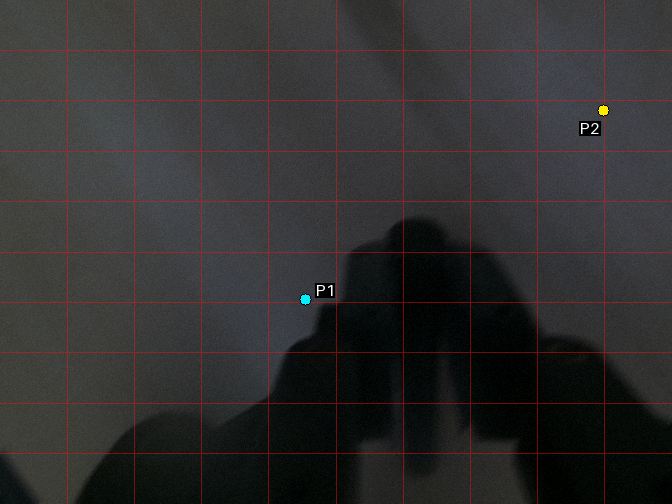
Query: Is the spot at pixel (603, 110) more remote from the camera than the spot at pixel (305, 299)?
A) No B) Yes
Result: A) No
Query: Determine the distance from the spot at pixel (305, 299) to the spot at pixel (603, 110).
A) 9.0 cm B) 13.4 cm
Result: A) 9.0 cm
